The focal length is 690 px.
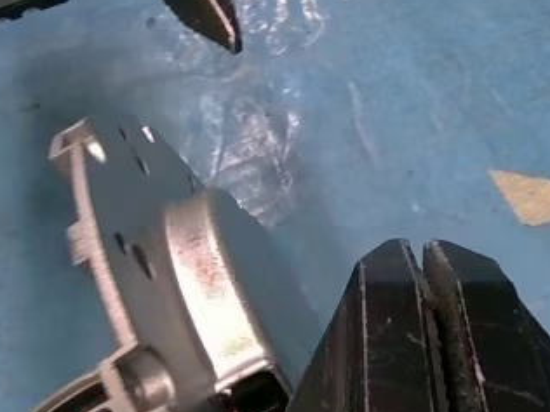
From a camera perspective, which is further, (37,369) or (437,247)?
(37,369)

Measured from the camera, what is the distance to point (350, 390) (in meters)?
0.07

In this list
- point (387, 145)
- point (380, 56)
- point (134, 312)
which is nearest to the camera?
point (134, 312)

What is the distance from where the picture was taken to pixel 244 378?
10.6cm

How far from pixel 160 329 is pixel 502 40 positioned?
0.754 feet

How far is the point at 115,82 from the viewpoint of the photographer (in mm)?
317

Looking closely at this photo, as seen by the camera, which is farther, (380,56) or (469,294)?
(380,56)

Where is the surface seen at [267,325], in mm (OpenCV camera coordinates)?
(-1, 20, 112)

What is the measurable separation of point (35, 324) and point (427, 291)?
17.6 cm

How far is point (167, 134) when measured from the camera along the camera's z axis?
0.930ft

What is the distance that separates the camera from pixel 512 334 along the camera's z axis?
70 mm

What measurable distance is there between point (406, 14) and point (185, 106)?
0.354 feet

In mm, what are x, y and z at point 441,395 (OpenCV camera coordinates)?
(16, 19, 66)

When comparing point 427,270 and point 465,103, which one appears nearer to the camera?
point 427,270

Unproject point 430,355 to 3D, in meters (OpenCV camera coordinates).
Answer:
(0.016, 0.016, 0.071)

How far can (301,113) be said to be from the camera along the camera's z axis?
0.902 feet

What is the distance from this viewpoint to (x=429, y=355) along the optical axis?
70 mm

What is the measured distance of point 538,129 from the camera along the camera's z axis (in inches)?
9.50

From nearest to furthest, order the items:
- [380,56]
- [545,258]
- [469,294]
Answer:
[469,294] → [545,258] → [380,56]

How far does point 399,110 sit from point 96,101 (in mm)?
134

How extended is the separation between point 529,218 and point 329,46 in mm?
128

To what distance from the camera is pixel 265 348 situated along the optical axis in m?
0.11

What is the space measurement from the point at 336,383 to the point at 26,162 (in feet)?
0.81
